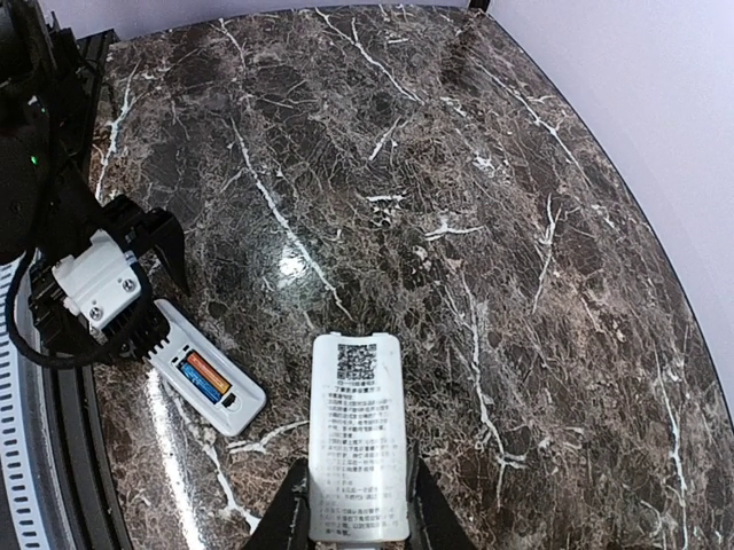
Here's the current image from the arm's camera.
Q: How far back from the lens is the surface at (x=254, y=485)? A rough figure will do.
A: 28 centimetres.
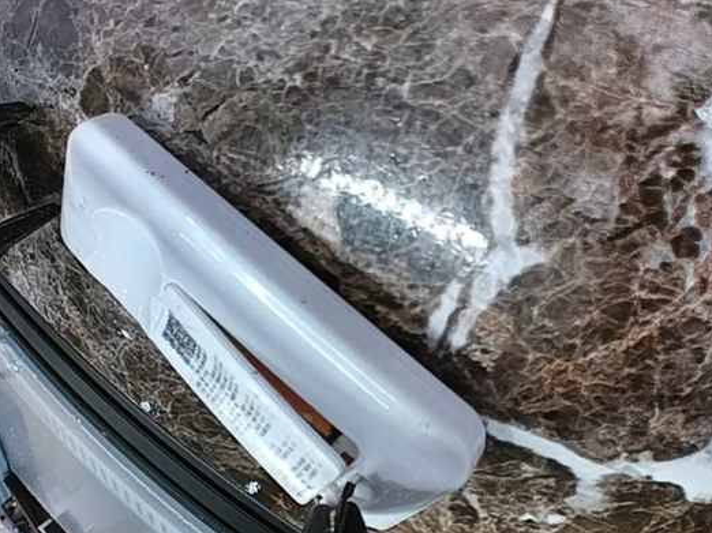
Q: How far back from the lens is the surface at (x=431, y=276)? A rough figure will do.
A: 9 centimetres.
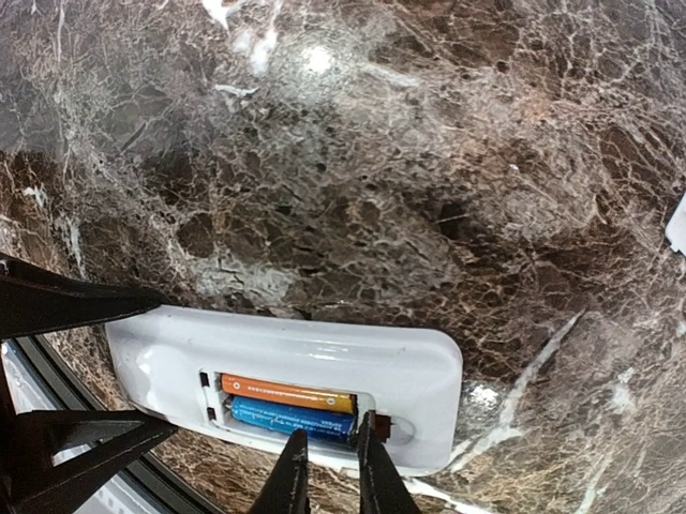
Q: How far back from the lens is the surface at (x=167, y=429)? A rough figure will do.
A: 12 centimetres.
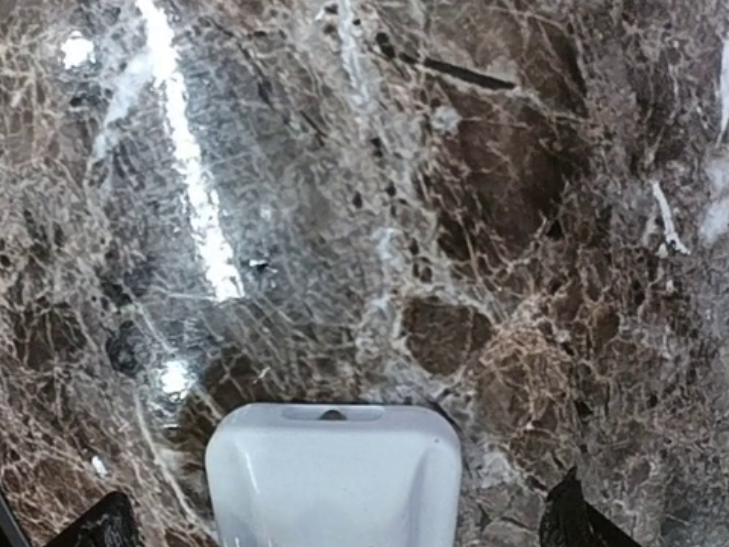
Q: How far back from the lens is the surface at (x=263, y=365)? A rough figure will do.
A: 10 centimetres.
